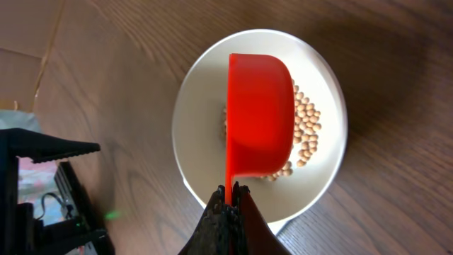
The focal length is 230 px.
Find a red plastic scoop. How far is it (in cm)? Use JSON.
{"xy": [260, 102], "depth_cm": 9.3}
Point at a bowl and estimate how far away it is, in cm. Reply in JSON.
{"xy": [284, 197], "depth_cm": 21.0}
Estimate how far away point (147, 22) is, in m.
0.451
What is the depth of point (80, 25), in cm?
62.2
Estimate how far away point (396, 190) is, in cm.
21.7
